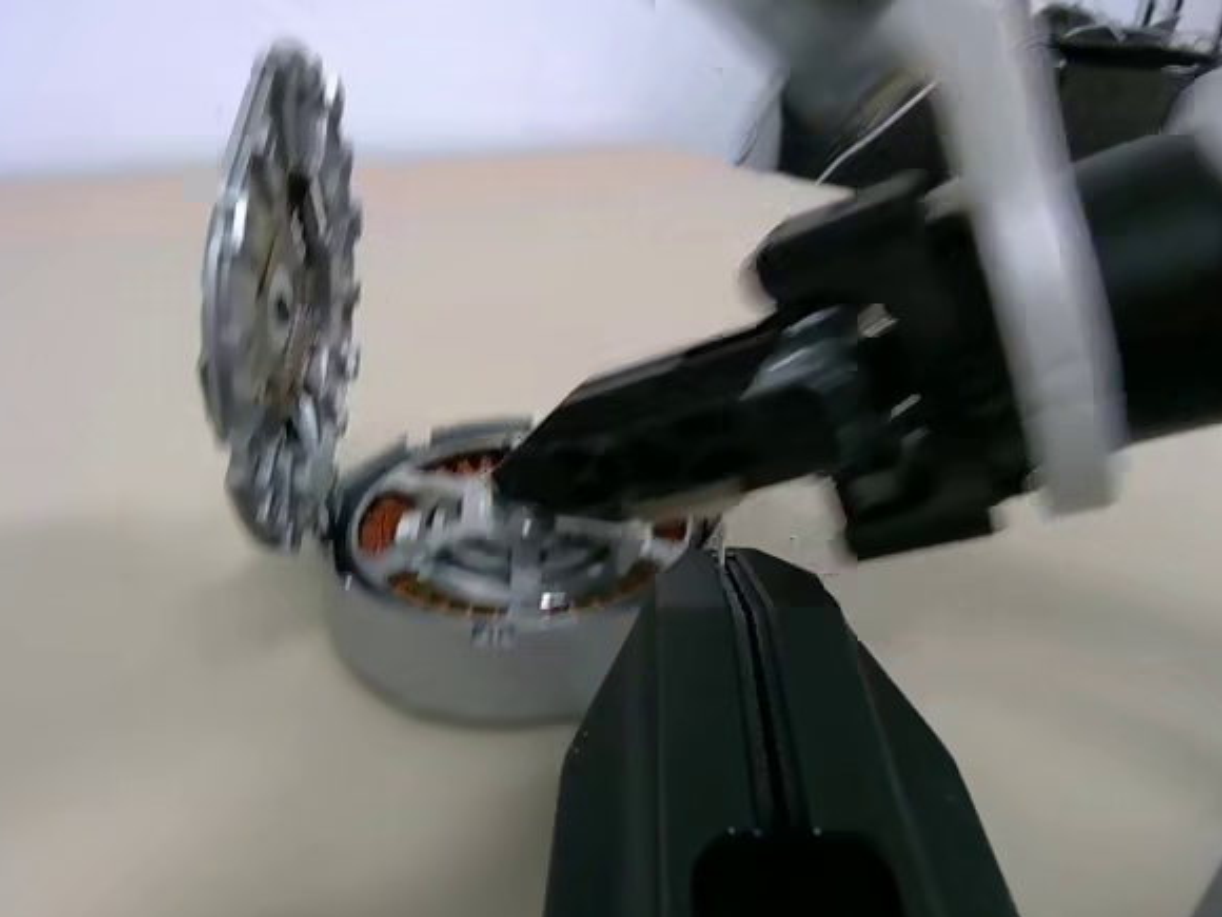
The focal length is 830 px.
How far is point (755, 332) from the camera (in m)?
0.14
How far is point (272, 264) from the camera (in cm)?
13.8
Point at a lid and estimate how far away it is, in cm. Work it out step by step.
Pixel: (279, 367)
Edge pixels: (270, 546), (291, 45)
Apparent size = √((291 - 270)² + (546 - 45)²) = 501 px
Physical size ≈ 8.5 cm
Distance = focal length × physical size / apparent size = 830 × 8.5 / 501 = 14.1 cm
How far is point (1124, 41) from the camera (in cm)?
89.0
